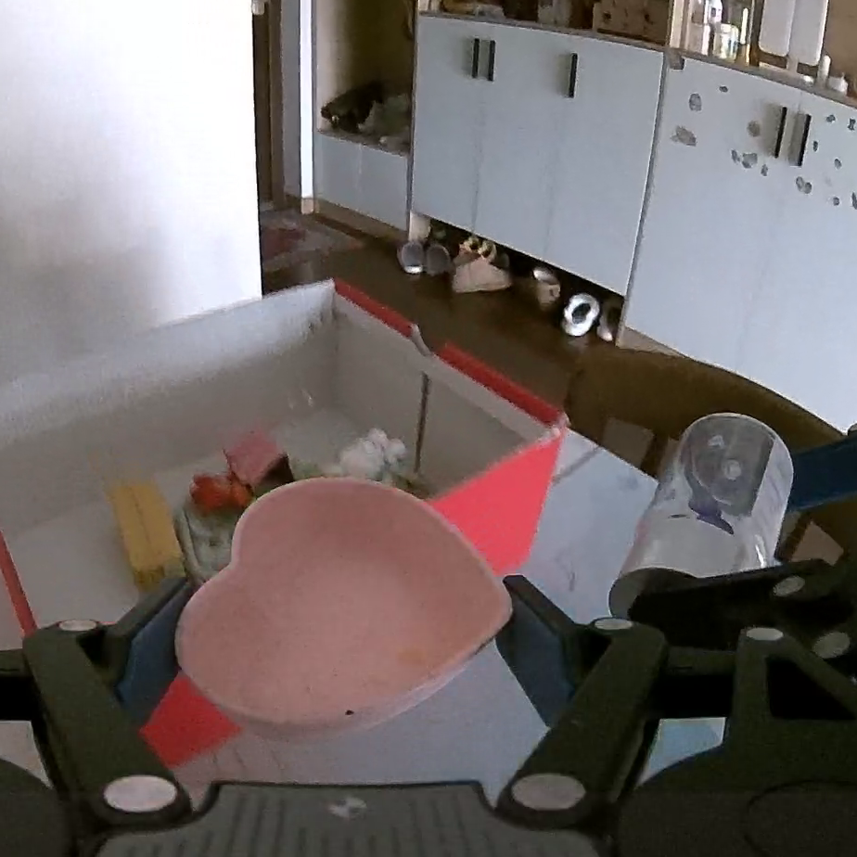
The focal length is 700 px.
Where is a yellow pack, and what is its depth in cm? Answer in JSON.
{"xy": [144, 534], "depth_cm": 36.9}
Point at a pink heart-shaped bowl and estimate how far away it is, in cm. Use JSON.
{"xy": [339, 607], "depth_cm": 13.9}
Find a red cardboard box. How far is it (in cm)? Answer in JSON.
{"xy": [500, 509], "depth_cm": 33.5}
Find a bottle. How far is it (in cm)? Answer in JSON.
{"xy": [713, 509], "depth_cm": 15.6}
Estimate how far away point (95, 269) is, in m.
1.124
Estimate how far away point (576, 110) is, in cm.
183.7
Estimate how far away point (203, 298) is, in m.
1.304
